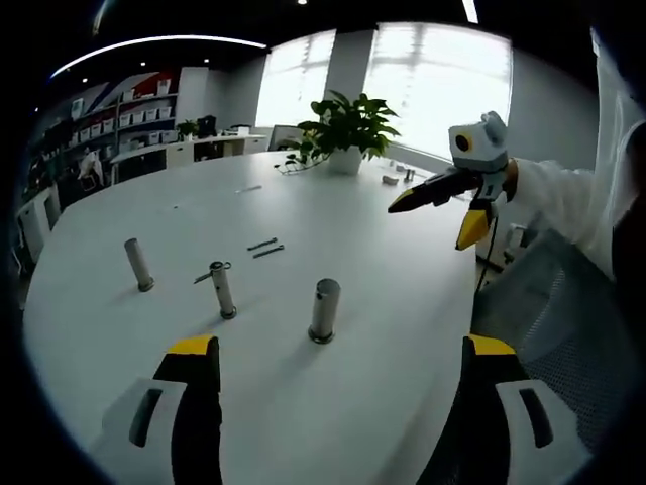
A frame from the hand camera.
1. How far off is the spot at (414,411) from whoever took this picture?
13.4 centimeters
2. Can you measure the spot at (193,109) to the spot at (406,320)?
557.6 centimeters
3. What's the depth of the spot at (193,109) in this frame?
328.8 centimeters
4. From the spot at (414,411), how far is the spot at (463,260)?
33.6 centimeters
5. Where along the depth axis is the spot at (475,90), counting from the camera?
147.6 centimeters
6. Hey, which is nearer the camera, the spot at (406,320) or the spot at (200,193)?
the spot at (406,320)
7. Which is closer to the camera if you compare the spot at (298,107) and the spot at (463,260)?
the spot at (463,260)
